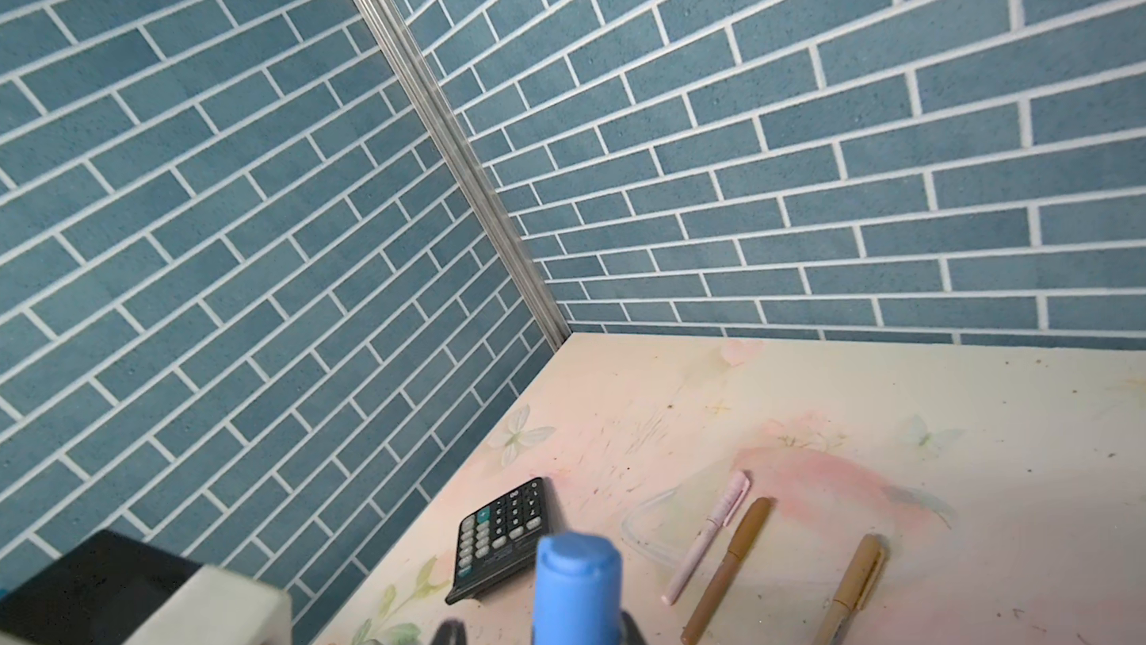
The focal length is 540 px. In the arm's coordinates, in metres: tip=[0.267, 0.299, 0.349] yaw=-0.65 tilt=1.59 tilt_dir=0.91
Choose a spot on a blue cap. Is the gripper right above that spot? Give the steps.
Blue cap: pixel (574, 639)
Spot straight below the gripper: below the image
Gap right in the image ≈ 0.015 m
Gap up in the image ≈ -0.013 m, ignoring height (the point only appears above the landing spot because of the viewpoint)
Image right, in the arm's axes = (cos(yaw), sin(yaw)) = (cos(-0.65), sin(-0.65)) = (0.796, -0.605)
Image up, in the arm's axes = (-sin(yaw), cos(yaw)) = (0.605, 0.796)
Move = gap right · image right + gap up · image up = 0.015 · (0.796, -0.605) + (-0.013) · (0.605, 0.796) = (0.004, -0.019) m
Target = tip + move = (0.267, 0.299) + (0.004, -0.019) = (0.271, 0.280) m
Length of the move = √(0.004² + (-0.019)²) = 0.019 m
Lined up (within 0.02 m)? 0.019 < 0.02, so yes
